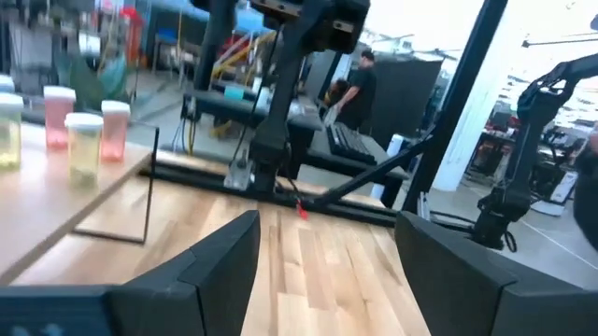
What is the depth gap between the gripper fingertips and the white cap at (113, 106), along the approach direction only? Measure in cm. Approximately 23.0 centimeters.
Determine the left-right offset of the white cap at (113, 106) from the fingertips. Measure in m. Probably 0.214 meters left.
